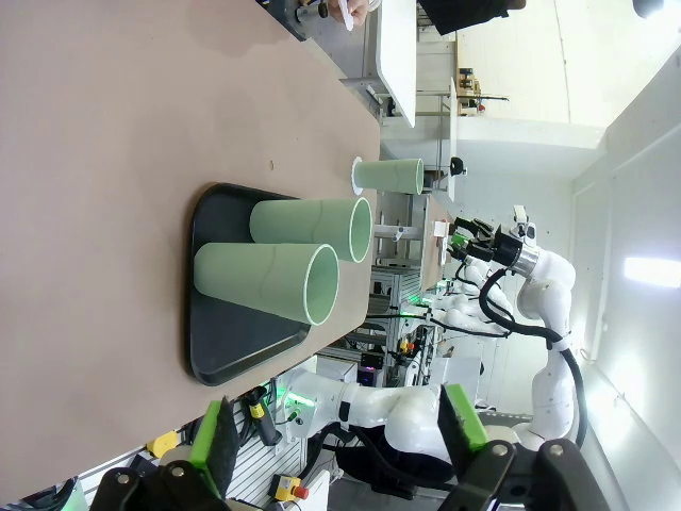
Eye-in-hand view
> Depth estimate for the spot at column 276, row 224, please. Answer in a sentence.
Its depth is about 513 mm.
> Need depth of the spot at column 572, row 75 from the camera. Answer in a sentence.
Its depth is about 3401 mm.
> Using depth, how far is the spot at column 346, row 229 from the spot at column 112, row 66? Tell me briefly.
About 322 mm apart.
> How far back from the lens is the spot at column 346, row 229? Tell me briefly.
467 mm from the camera.
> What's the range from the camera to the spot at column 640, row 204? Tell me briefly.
Looks like 2524 mm.
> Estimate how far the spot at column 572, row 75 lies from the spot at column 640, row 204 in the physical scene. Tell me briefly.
Just about 1824 mm.
